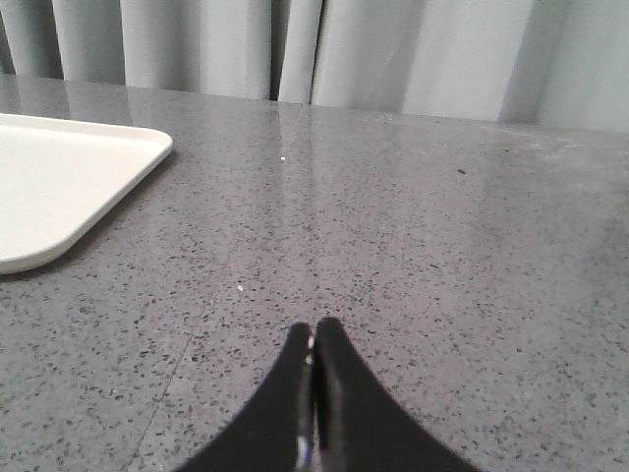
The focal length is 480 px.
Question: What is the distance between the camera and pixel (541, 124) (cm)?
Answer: about 64 centimetres

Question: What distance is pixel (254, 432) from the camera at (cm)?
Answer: about 7 centimetres

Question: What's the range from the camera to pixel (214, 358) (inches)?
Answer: about 8 inches

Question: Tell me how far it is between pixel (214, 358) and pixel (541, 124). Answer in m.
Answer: about 0.58 metres

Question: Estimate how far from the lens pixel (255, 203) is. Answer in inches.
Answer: about 14 inches

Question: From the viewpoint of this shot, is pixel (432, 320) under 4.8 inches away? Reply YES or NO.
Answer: NO

